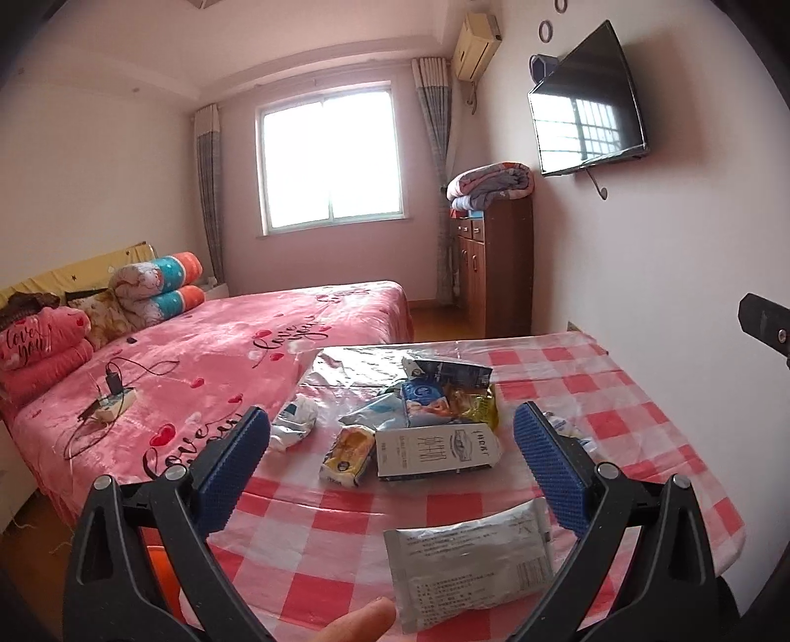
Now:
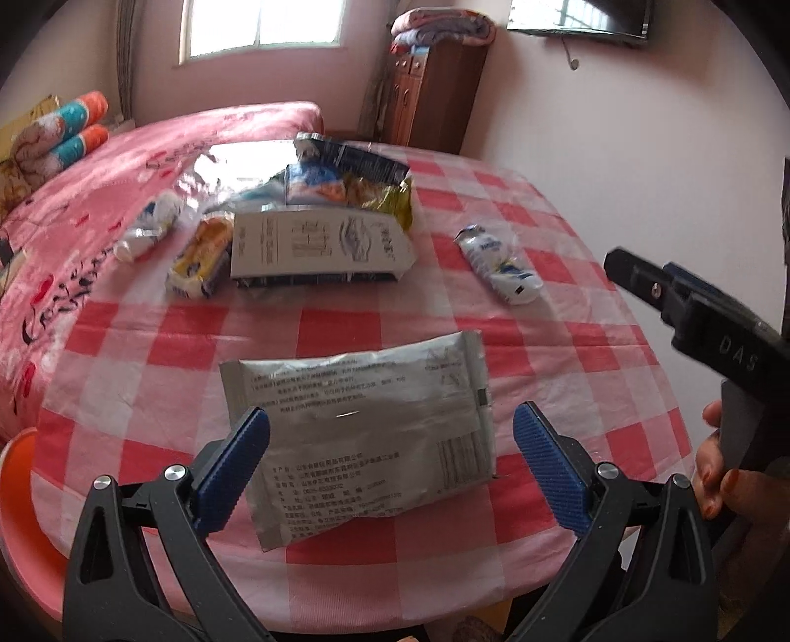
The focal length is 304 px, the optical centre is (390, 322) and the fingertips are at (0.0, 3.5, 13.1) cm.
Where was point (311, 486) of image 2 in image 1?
[441, 593]
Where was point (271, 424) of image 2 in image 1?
[418, 563]
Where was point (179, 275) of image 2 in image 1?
[332, 470]
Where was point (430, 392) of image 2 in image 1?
[512, 538]
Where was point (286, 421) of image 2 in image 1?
[428, 560]
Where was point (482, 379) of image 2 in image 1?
[546, 526]
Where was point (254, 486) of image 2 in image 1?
[402, 597]
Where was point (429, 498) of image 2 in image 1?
[511, 597]
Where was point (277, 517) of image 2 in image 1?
[416, 614]
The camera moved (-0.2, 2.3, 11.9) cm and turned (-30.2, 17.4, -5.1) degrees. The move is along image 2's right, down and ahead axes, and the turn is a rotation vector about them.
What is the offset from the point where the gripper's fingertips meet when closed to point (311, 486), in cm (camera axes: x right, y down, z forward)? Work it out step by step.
Same point in image 1: (441, 593)
Lens distortion: too large to triangulate
Estimated depth: about 11.6 cm
Right of the camera: about -3.5 cm
Down from the camera: about 7.2 cm
Offset = (right, down, depth) - fingertips = (-3.5, 7.2, 11.6) - (0.0, 3.5, 13.1) = (-3.5, 3.7, -1.5) cm
Is that point where the fingertips would close? no
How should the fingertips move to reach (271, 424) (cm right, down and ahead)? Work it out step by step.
Same point in image 1: (418, 563)
Lens distortion: too large to triangulate
Estimated depth: about 12.5 cm
Right of the camera: about -5.4 cm
Down from the camera: about 4.6 cm
Offset = (right, down, depth) - fingertips = (-5.4, 4.6, 12.5) - (0.0, 3.5, 13.1) = (-5.4, 1.1, -0.6) cm
Is that point where the fingertips would close? no
